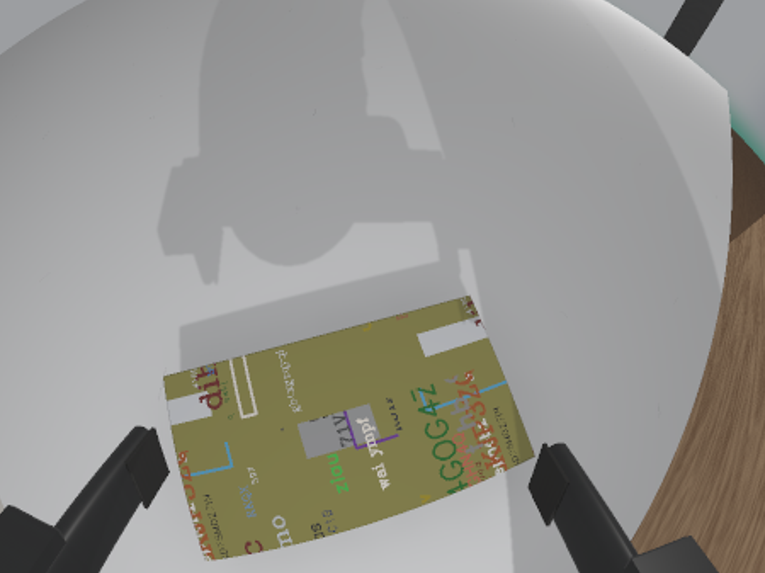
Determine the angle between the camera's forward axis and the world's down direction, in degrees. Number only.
28
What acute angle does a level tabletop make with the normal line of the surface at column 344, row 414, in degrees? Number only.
90
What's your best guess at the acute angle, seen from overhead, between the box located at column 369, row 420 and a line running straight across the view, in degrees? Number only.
18
